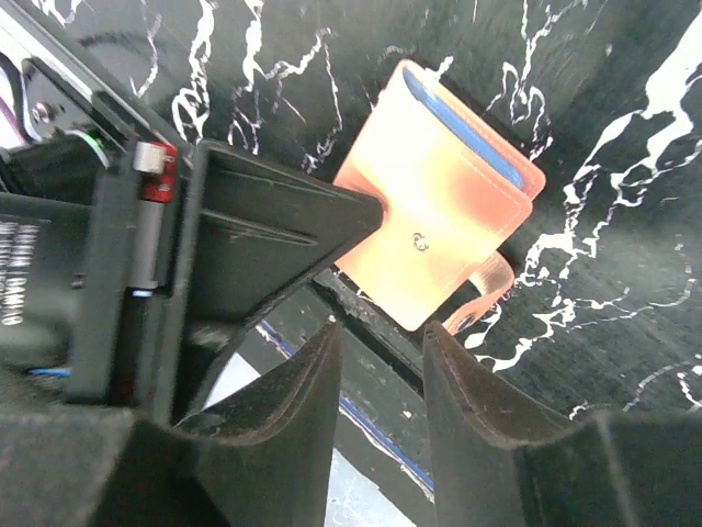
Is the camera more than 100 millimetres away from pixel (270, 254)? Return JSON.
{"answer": true}
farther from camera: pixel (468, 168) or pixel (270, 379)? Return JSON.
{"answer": "pixel (468, 168)"}
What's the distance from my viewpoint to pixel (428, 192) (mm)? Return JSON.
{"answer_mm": 193}
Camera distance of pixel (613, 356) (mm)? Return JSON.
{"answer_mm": 194}
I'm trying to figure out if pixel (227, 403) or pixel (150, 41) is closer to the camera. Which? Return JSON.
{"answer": "pixel (227, 403)"}
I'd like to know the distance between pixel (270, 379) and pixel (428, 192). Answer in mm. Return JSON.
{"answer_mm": 119}
